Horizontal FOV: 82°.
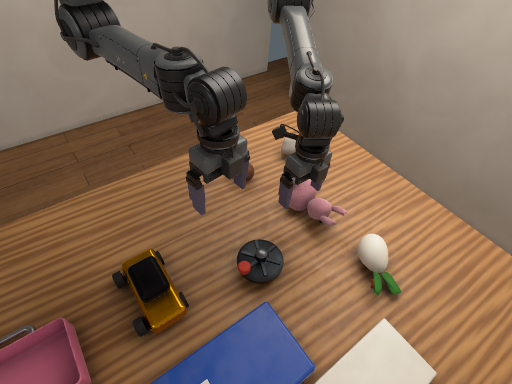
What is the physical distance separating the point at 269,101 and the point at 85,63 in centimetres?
137.6

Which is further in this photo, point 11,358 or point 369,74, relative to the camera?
point 369,74

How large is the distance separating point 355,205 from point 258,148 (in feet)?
1.20

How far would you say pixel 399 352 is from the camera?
59.8 centimetres

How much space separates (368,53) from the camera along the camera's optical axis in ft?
6.04

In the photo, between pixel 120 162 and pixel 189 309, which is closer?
pixel 189 309

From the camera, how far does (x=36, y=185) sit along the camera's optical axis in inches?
70.38

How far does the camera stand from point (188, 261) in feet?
2.33

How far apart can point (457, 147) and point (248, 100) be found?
5.179 ft

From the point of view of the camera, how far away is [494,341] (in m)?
0.63

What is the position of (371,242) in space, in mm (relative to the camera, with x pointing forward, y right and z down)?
(702, 274, 120)

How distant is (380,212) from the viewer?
0.85 meters

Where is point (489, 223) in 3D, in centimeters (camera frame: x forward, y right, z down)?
(166.9, 131.6, 17.8)

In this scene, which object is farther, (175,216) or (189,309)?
(175,216)

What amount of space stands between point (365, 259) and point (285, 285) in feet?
0.65

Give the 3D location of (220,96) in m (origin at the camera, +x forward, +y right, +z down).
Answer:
(0.400, -0.048, -0.129)

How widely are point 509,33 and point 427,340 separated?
139.1cm

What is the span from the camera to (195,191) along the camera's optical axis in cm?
51.2

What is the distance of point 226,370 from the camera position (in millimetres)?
551

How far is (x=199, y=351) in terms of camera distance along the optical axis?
1.868ft

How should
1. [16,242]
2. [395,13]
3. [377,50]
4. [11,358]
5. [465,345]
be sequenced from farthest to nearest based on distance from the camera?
1. [377,50]
2. [395,13]
3. [16,242]
4. [465,345]
5. [11,358]

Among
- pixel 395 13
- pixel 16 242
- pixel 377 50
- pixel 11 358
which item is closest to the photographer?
pixel 11 358

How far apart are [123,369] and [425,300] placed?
65.7 centimetres
